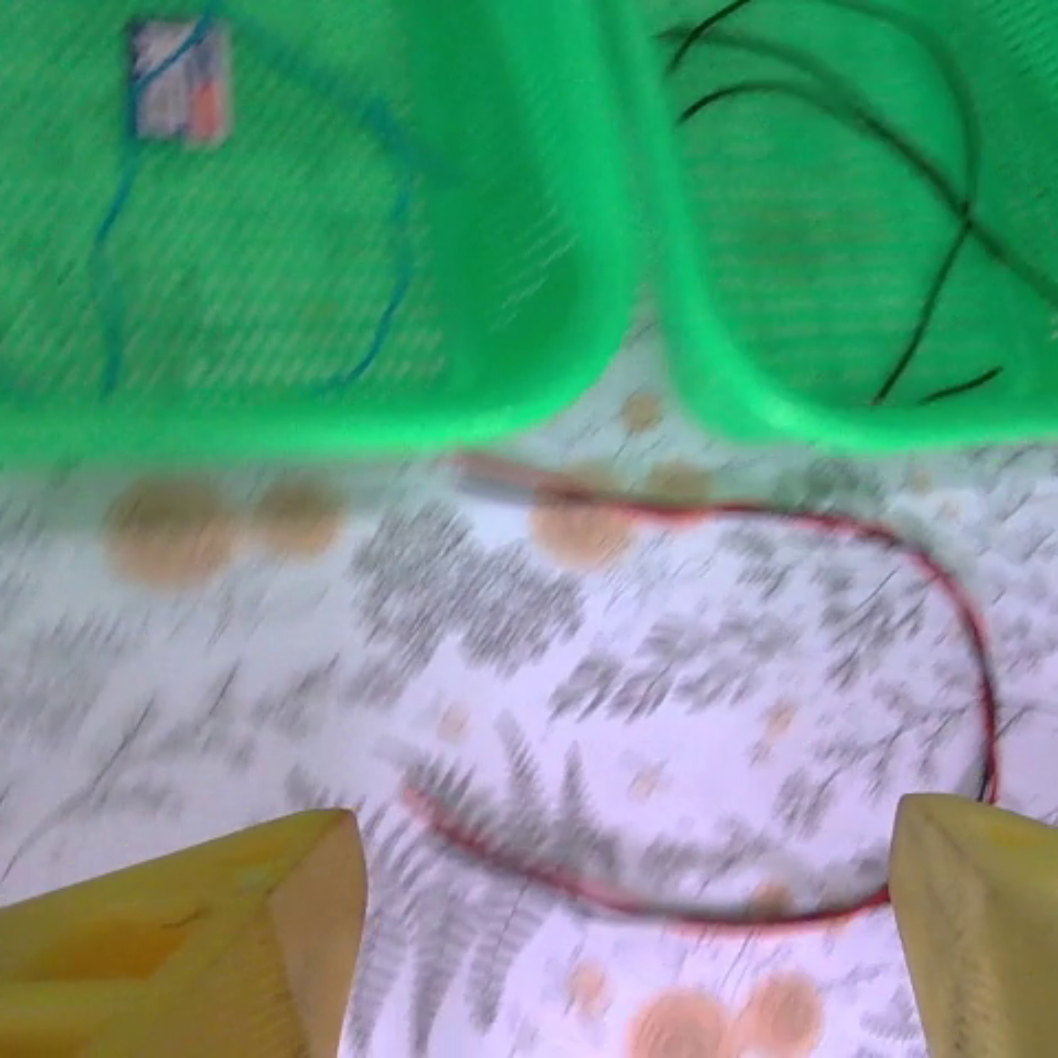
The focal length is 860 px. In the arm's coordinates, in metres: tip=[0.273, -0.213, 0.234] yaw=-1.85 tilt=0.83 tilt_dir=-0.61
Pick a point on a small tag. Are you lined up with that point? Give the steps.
Small tag: pixel (186, 93)
Spot straight below the gripper: (415, 825)
Error right in the picture ≈ -0.103 m
Error up in the picture ≈ 0.268 m
Picture right, in the arm's axes = (cos(yaw), sin(yaw)) = (cos(-1.85), sin(-1.85)) = (-0.276, -0.961)
Picture up, in the arm's axes = (-sin(yaw), cos(yaw)) = (0.961, -0.276)
Move = error right * picture right + error up * picture up = -0.103 * (-0.276, -0.961) + 0.268 * (0.961, -0.276) = (0.286, 0.025) m
Target = tip + move = (0.273, -0.213) + (0.286, 0.025) = (0.559, -0.188) m
Distance to move = sqrt(0.286^2 + 0.025^2) = 0.287 m
Lined up (within 0.02 m)? 0.287 >= 0.02, so no
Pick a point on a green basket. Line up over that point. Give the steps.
Green basket: pixel (395, 263)
Spot straight below the gripper: (415, 825)
Error right in the picture ≈ -0.020 m
Error up in the picture ≈ 0.210 m
Picture right, in the arm's axes = (cos(yaw), sin(yaw)) = (cos(-1.85), sin(-1.85)) = (-0.276, -0.961)
Picture up, in the arm's axes = (-sin(yaw), cos(yaw)) = (0.961, -0.276)
Move = error right * picture right + error up * picture up = -0.020 * (-0.276, -0.961) + 0.210 * (0.961, -0.276) = (0.207, -0.039) m
Target = tip + move = (0.273, -0.213) + (0.207, -0.039) = (0.480, -0.252) m
Distance to move = sqrt(0.207^2 + (-0.039)^2) = 0.211 m
Lined up before moving (within 0.02 m)? 0.211 >= 0.02, so no
